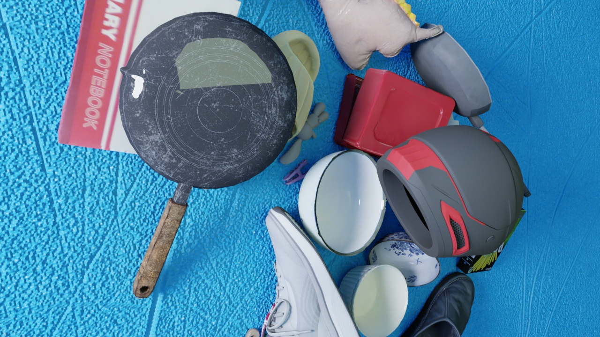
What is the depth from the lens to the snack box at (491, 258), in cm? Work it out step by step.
Opposite edges: (456, 265), (525, 211)
Actual size parallel to the image plane ≈ 17.2 cm
Size in pixels = √((525 − 456)² + (265 − 211)²) = 88 px
Focal length ≈ 430 px
Depth = focal length × actual size / size in pixels = 430 × 17.2 / 88 = 84.0 cm
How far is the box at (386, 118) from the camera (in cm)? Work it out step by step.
Opposite edges: (343, 90), (448, 124)
Actual size parallel to the image plane ≈ 17.4 cm
Size in pixels = √((448 − 343)² + (124 − 90)²) = 110 px
Depth = focal length × actual size / size in pixels = 430 × 17.4 / 110 = 68.0 cm
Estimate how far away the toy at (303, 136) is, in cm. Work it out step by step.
Opposite edges: (324, 104), (284, 164)
Actual size parallel to the image plane ≈ 10.7 cm
Size in pixels = √((324 − 284)² + (164 − 104)²) = 72 px
Depth = focal length × actual size / size in pixels = 430 × 10.7 / 72 = 63.9 cm
